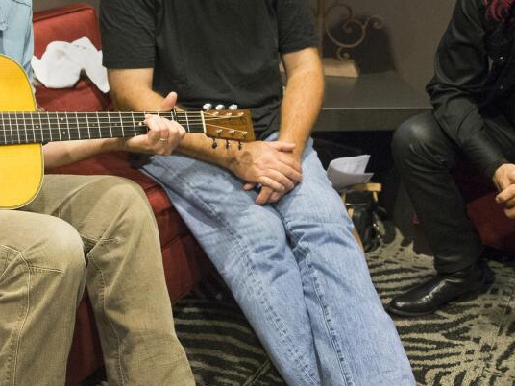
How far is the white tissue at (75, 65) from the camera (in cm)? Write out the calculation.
Endpoints: (32, 69), (105, 69)
Actual size ≈ 22.6 cm
Apparent size = 105 - 32 = 73 px
Focal length ≈ 770 px
Depth = focal length × actual size / apparent size = 770 × 22.6 / 73 = 238.4 cm
